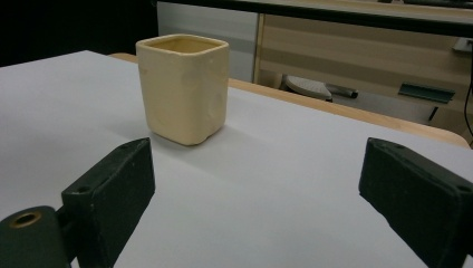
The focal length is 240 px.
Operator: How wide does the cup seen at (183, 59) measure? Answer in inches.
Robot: approximately 3.7 in
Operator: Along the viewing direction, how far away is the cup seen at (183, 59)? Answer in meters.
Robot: approximately 0.226 m
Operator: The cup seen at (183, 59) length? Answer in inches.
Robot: approximately 5.4 in
